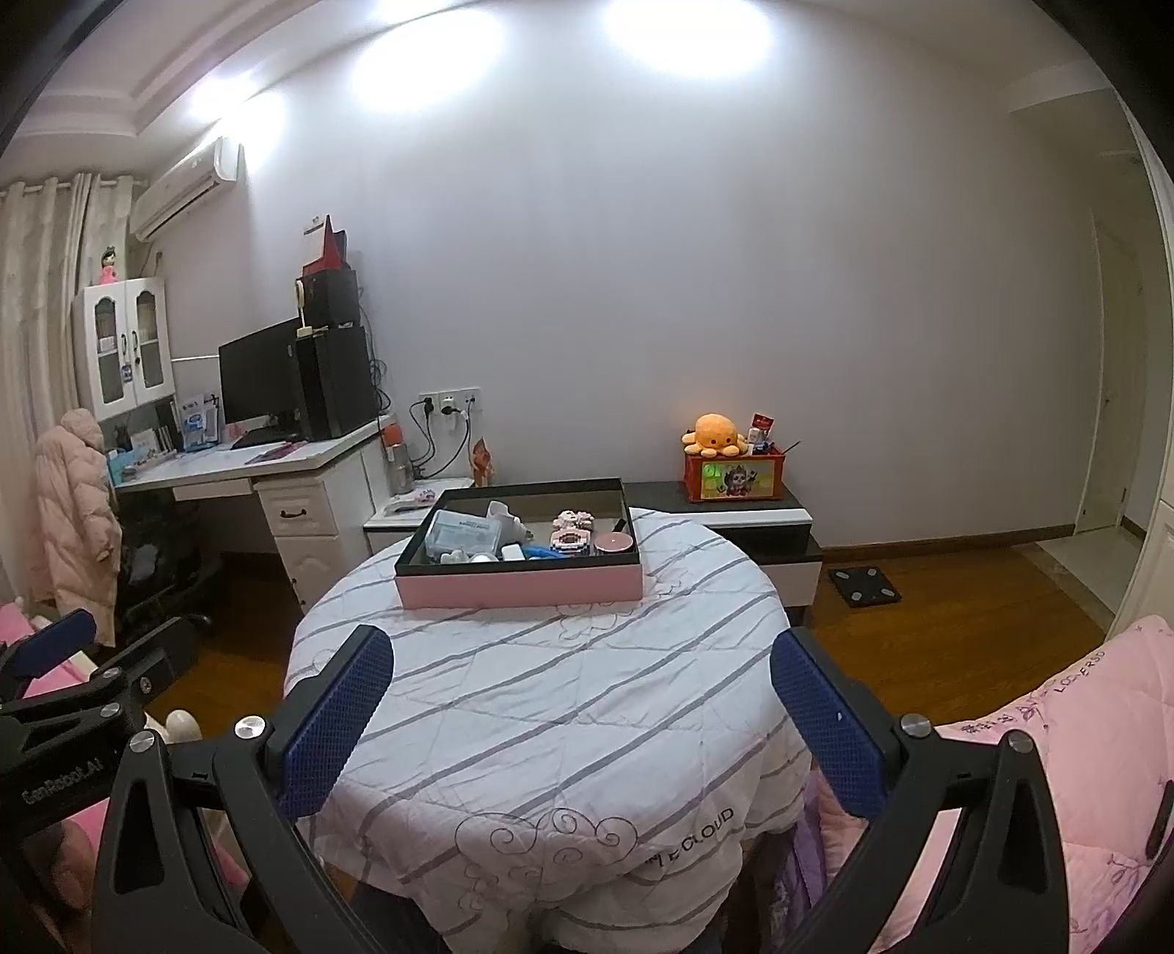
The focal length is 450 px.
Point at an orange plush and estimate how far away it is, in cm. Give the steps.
Pixel: (715, 435)
Endpoints: (683, 435), (742, 435)
Size in pixels = 742 - 683 = 59 px
True size ≈ 19.8 cm
Distance from the camera = focal length * true size / size in pixels = 450 * 19.8 / 59 = 151.0 cm
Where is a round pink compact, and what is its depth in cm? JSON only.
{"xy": [609, 541], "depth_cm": 50.6}
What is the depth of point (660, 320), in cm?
146.6
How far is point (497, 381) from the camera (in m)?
1.590
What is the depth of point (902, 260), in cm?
125.1
